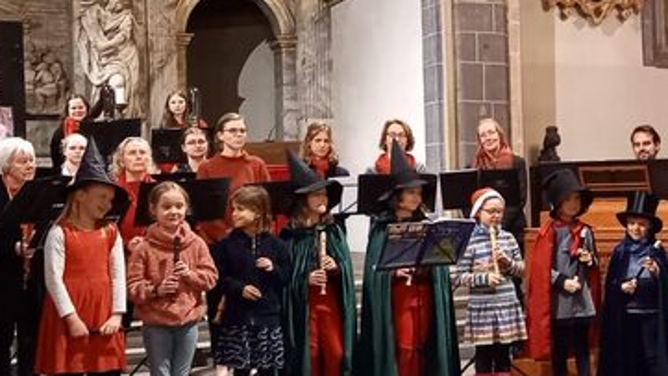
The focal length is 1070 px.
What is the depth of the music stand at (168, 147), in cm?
824.2
